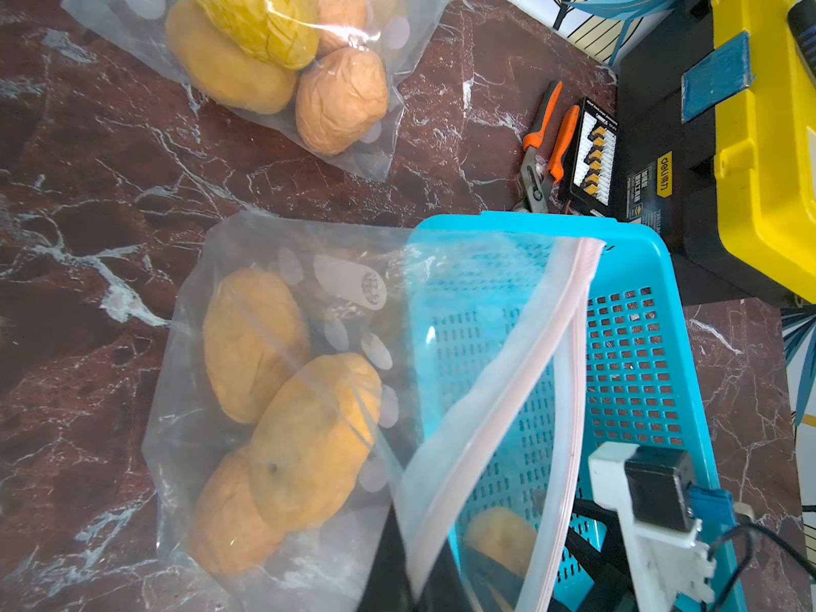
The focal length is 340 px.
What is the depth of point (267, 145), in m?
0.295
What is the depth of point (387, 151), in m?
0.308
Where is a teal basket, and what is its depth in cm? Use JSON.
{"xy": [642, 385], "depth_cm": 32.6}
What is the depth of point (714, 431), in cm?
46.5
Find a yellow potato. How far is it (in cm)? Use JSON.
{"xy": [231, 538], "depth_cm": 19.7}
